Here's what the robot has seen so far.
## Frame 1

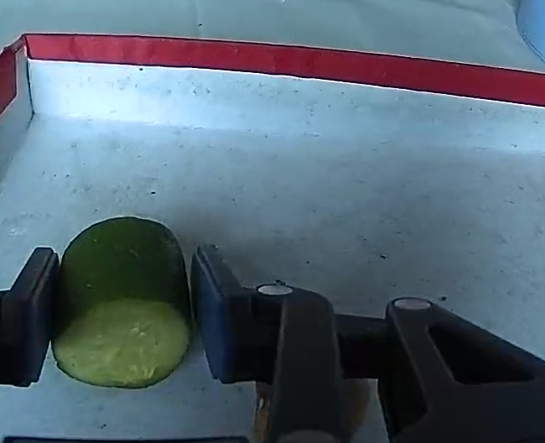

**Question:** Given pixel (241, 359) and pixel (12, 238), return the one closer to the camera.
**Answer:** pixel (241, 359)

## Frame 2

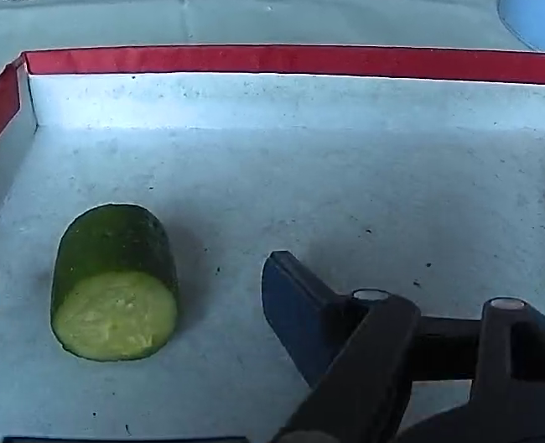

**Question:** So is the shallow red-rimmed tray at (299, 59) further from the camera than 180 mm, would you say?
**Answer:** yes

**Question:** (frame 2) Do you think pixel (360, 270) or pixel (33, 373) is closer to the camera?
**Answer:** pixel (33, 373)

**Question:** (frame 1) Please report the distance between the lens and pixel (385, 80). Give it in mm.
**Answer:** 230

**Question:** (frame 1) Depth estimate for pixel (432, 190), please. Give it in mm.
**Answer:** 225

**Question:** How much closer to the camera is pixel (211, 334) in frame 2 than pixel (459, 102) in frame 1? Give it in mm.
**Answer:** 57

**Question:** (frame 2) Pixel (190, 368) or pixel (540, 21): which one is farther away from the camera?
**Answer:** pixel (540, 21)

